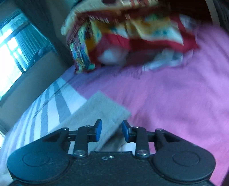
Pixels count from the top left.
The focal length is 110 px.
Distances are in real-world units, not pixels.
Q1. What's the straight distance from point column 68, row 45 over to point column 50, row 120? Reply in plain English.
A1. The vector from point column 68, row 45 to point column 50, row 120 has a length of 627 mm.

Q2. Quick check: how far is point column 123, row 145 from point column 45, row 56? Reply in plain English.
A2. The real-world distance between point column 123, row 145 and point column 45, row 56 is approximately 2088 mm.

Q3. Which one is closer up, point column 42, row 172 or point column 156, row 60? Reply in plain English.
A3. For point column 42, row 172 versus point column 156, row 60, closer to the camera is point column 42, row 172.

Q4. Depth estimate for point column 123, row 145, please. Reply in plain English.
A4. Point column 123, row 145 is at a depth of 144 mm.

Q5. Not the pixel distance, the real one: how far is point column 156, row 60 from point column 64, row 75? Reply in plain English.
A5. Point column 64, row 75 lies at a distance from point column 156, row 60 of about 980 mm.

